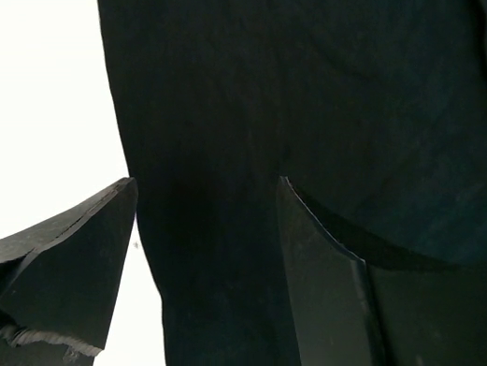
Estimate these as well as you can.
> Estimate the left/right move needed to align the gripper with the black cloth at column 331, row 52.
Close to 0.066 meters to the right.
> Teleop check — nudging the hand 0.044 meters forward, would it still be short of the black cloth? (Y/N)
Y
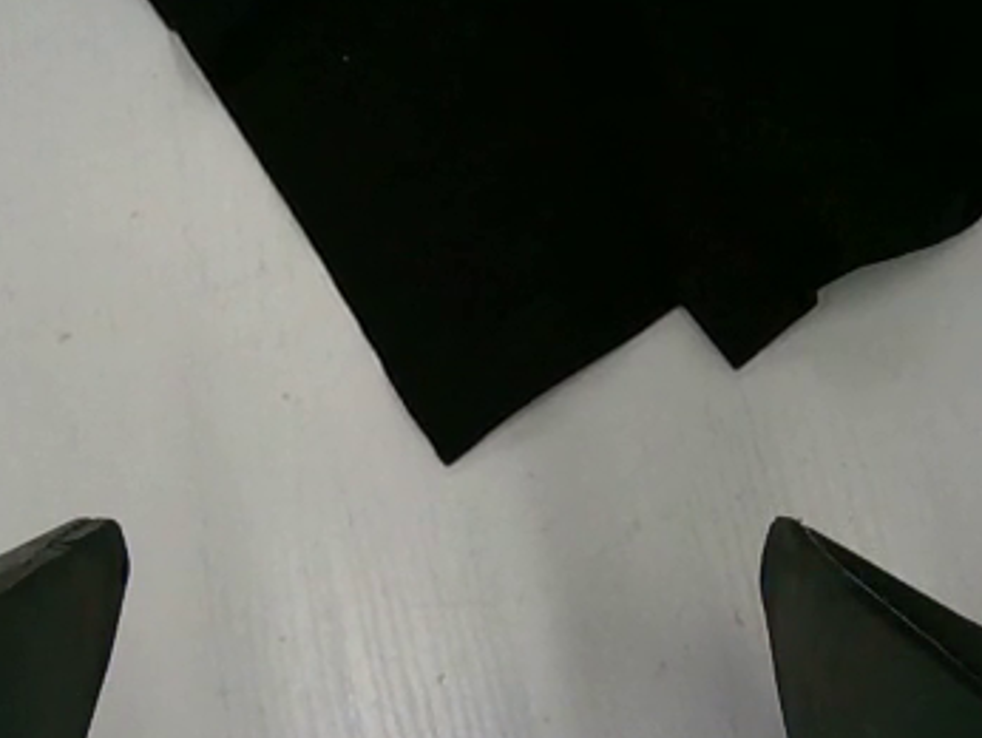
> Estimate the left/right move needed to align the gripper with the black cloth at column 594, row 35.
Close to 0.033 meters to the right.
> Teleop check — nudging the hand 0.1 meters forward, would it still be short of the black cloth? (Y/N)
Y
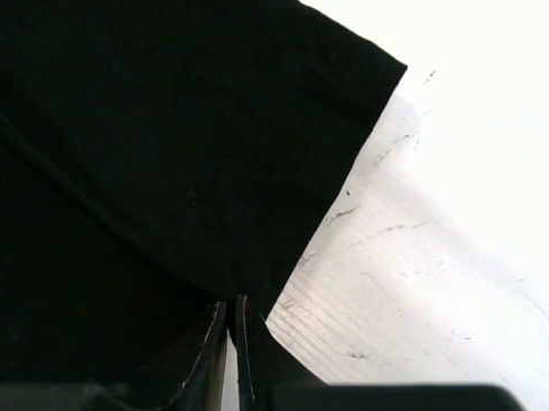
> Estimate the left/right move needed to align the gripper with the black cloth at column 122, row 156.
Close to 0.046 meters to the left.
> Teleop check — nudging the hand 0.04 meters forward, would it still be short of the black cloth at column 122, row 156? (Y/N)
Y
